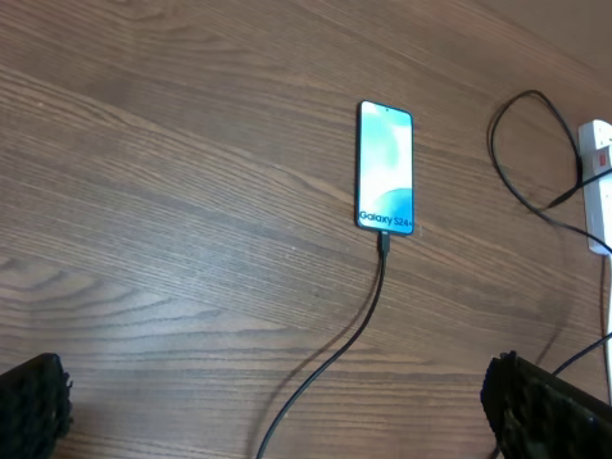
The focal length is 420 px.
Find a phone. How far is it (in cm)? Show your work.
Location: (386, 213)
Edges: (384, 105), (384, 230)
Apparent span = 230 − 105 = 125 px
Actual span ≈ 15.4 cm
Distance from the camera = focal length × actual span ÷ apparent span = 420 × 15.4 ÷ 125 = 51.7 cm
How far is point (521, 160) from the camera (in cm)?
58.8
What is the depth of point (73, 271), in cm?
35.4
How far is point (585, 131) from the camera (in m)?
0.63
